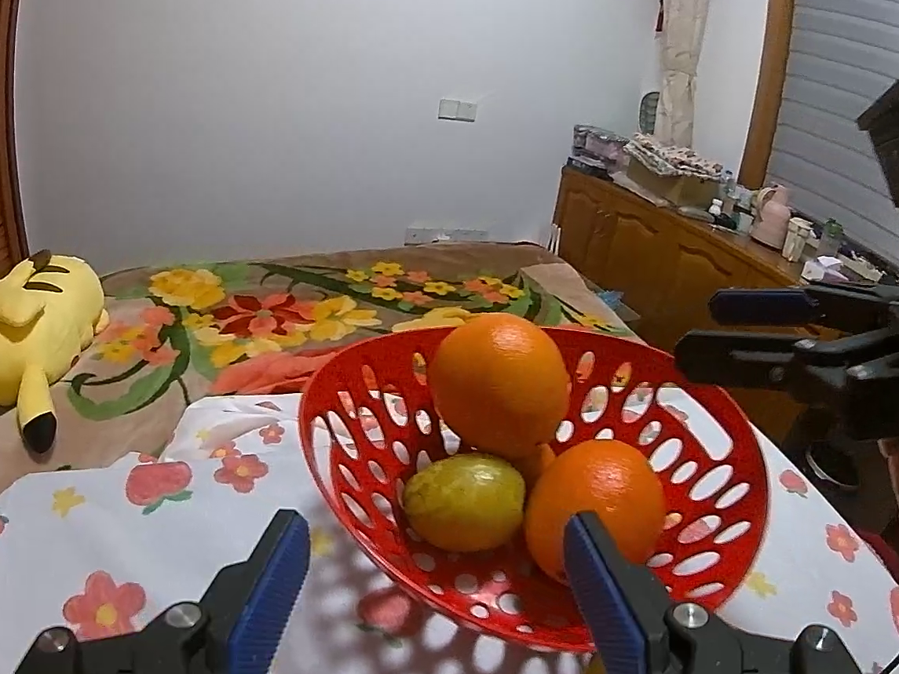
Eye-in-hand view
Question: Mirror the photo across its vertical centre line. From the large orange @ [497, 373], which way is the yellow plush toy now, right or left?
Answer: right

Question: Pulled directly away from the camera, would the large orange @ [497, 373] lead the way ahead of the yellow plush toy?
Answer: no

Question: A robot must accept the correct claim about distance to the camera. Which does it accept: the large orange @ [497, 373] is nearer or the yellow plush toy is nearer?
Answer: the large orange is nearer

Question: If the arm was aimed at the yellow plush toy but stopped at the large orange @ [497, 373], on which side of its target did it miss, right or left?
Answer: right

